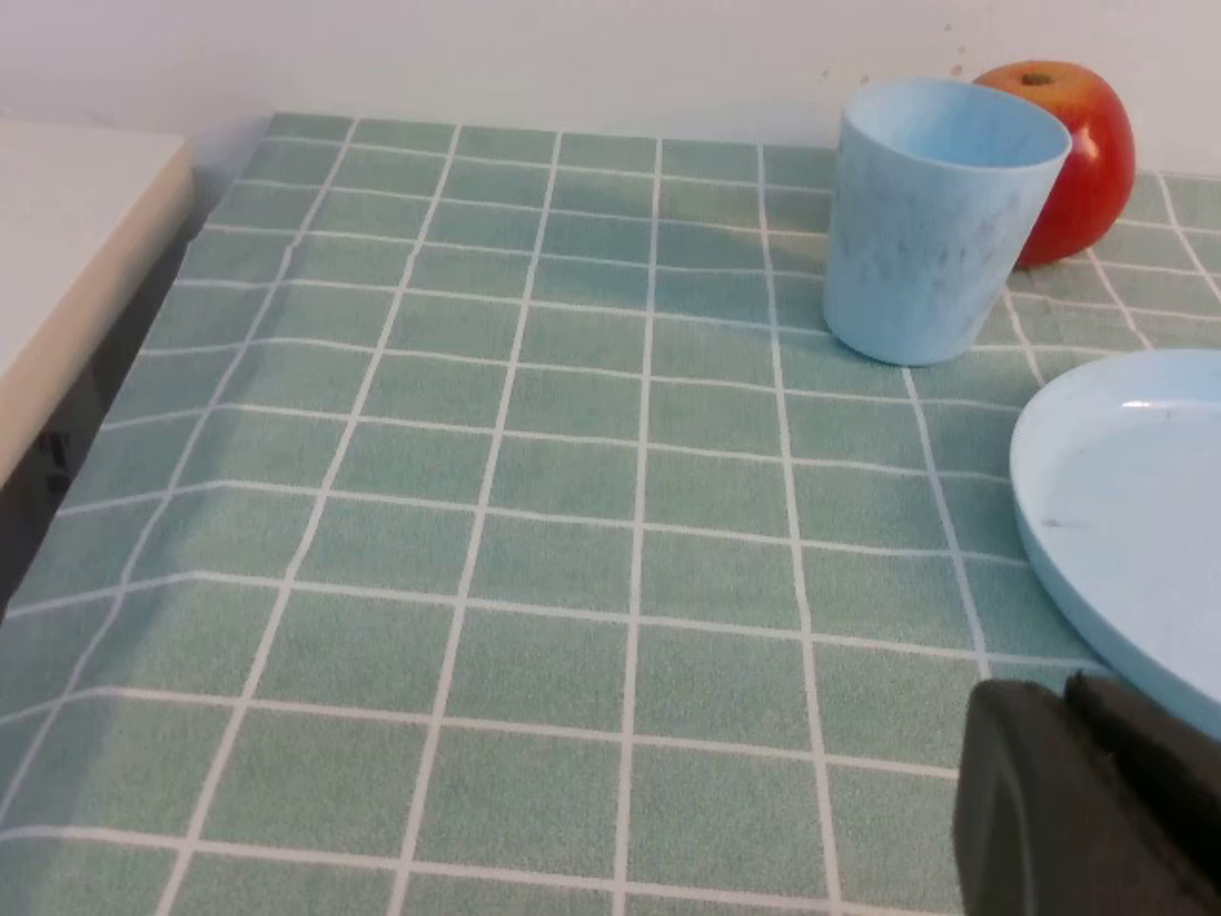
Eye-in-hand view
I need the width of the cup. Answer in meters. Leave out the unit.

0.071

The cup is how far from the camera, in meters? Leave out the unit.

0.379

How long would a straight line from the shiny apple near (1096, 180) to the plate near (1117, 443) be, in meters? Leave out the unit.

0.125

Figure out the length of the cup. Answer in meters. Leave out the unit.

0.109

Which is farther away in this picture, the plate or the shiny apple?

shiny apple

